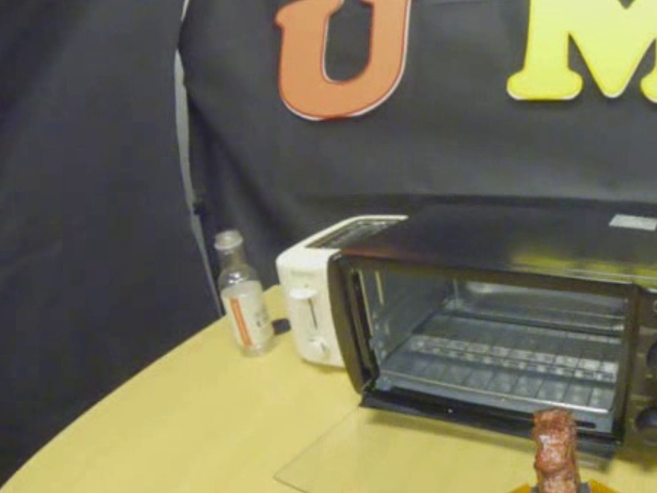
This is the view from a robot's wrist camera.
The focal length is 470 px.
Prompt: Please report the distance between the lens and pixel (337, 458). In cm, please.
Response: 43.2 cm.

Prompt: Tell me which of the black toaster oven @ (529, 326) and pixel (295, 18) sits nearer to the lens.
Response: The black toaster oven @ (529, 326).

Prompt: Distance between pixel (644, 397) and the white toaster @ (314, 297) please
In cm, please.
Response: 38.7 cm.

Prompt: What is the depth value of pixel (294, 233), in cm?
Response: 93.5 cm.

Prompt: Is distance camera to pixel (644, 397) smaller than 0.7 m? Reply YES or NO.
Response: YES.

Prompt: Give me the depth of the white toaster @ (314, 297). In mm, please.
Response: 566 mm.

